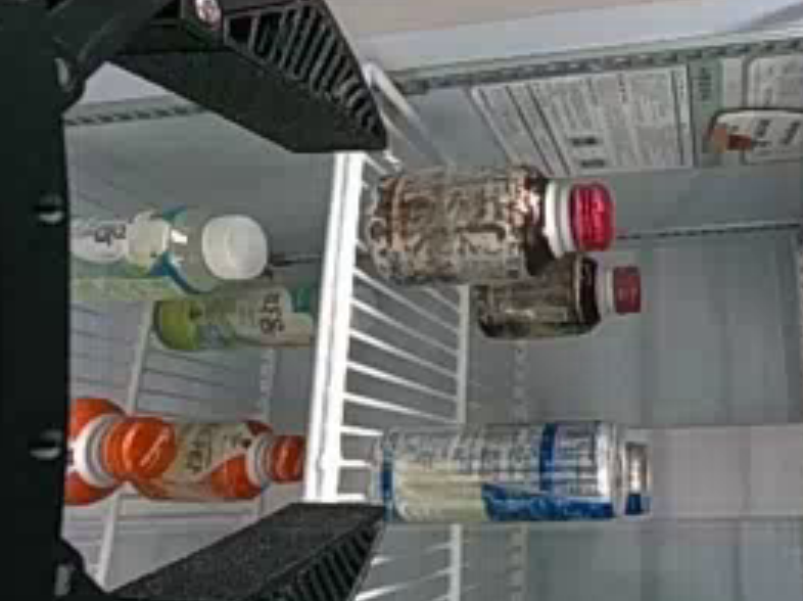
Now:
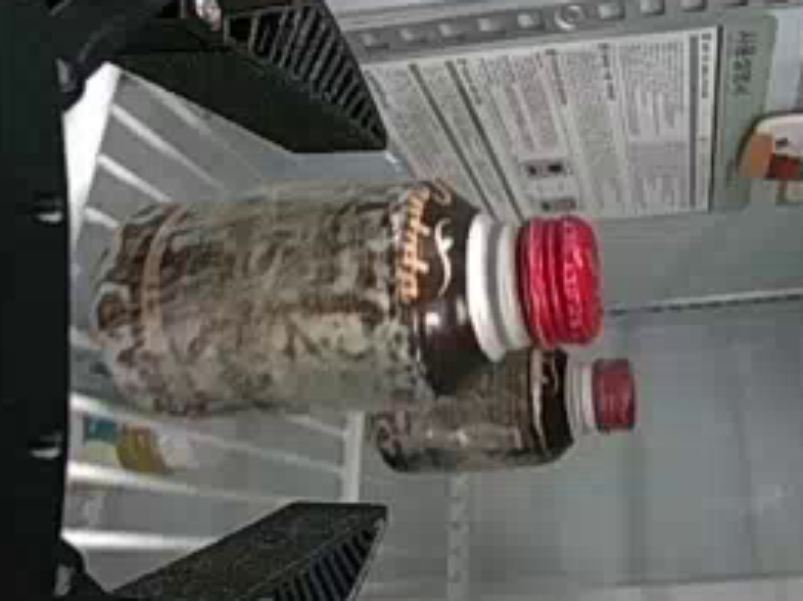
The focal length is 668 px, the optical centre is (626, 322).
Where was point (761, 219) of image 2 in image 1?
[730, 173]
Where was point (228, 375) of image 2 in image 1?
[431, 262]
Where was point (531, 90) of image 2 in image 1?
[576, 98]
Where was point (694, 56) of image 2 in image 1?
[674, 80]
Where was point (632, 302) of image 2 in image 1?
[647, 229]
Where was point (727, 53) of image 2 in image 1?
[694, 79]
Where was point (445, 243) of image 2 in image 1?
[535, 199]
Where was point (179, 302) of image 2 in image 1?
[409, 226]
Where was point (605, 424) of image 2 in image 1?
[621, 308]
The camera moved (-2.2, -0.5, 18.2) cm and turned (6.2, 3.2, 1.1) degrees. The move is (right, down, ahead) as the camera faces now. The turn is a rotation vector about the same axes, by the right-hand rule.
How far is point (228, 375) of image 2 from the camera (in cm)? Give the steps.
Match in image 1: (431, 262)
Lens distortion: small
With the camera's turn undone = (431, 262) rotated by (-6.2, -3.2, -1.1) degrees = (390, 338)
Disparity in x = 390 - 228 = 162 px
Pixels from centre = 390 - 626 = -236 px
Depth = (focal length * move right - pixels from centre * move ahead) / disparity = (668 * (-2.2) - (-236) * 18.2) / 162 = (-1469.6 - (-4295.2)) / 162 = 2825.6 / 162 = 17.4 cm
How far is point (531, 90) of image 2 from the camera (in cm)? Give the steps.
Match in image 1: (576, 98)
Lens distortion: small
With the camera's turn undone = (576, 98) rotated by (-6.2, -3.2, -1.1) degrees = (537, 176)
Disparity in y = 176 - 90 = 86 px
Pixels from centre = 176 - 322 = -146 px
Depth = (focal length * move down - pixels from centre * move ahead) / disparity = (668 * (-0.5) - (-146) * 18.2) / 86 = (-334 - (-2657.2)) / 86 = 2323.2 / 86 = 27.0 cm
